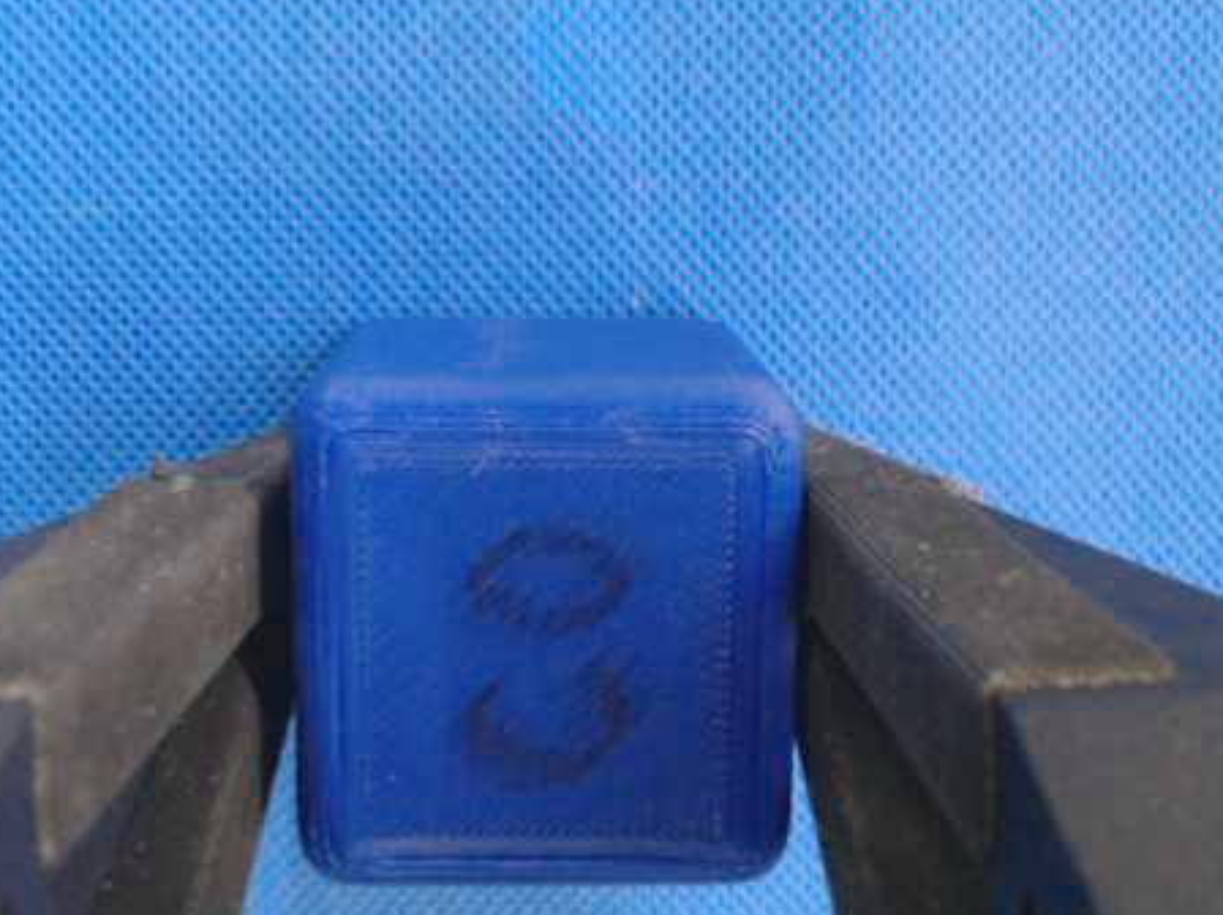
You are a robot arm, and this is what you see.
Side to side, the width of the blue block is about 3.8 cm.
